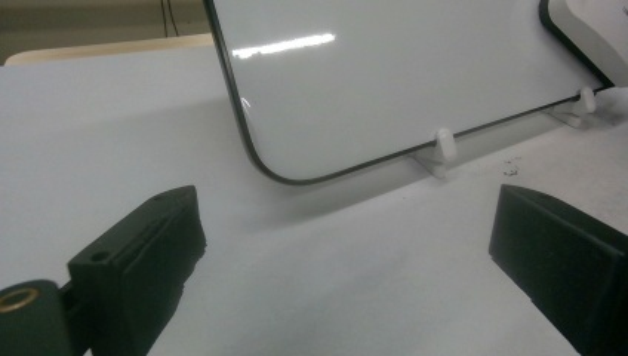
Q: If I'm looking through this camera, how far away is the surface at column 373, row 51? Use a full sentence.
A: From the viewpoint of this photo, the surface at column 373, row 51 is 20.2 cm away.
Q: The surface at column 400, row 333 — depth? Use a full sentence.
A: In this image, the depth of the surface at column 400, row 333 is roughly 15.5 cm.
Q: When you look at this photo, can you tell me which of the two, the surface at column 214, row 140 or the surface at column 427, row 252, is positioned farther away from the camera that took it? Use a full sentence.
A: Between the surface at column 214, row 140 and the surface at column 427, row 252, the more distant from the lens is the surface at column 214, row 140.
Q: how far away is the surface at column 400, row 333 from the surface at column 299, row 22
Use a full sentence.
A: The 3D distance between the surface at column 299, row 22 and the surface at column 400, row 333 comes to 17.4 cm.
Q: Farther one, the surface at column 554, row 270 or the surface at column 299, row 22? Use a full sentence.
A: For the surface at column 554, row 270 versus the surface at column 299, row 22, the deeper object is the surface at column 299, row 22.
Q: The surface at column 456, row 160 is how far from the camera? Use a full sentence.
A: The surface at column 456, row 160 appears at a camera distance of 25.0 cm.
